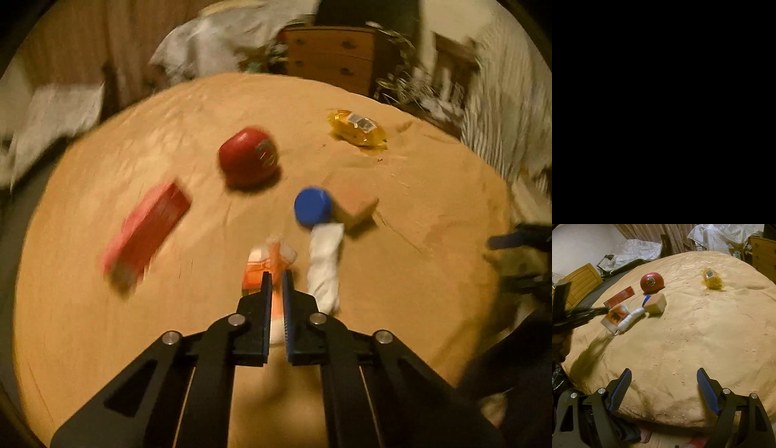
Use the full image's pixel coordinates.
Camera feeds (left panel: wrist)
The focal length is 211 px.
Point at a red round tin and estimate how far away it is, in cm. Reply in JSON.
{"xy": [249, 157], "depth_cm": 22.1}
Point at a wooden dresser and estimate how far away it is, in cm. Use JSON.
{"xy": [331, 59], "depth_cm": 101.3}
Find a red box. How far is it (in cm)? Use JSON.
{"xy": [145, 231], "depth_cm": 18.4}
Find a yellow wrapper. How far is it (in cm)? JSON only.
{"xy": [357, 129], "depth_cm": 28.8}
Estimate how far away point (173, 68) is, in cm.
132.1
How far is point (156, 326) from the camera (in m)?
0.150
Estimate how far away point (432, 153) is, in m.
0.302
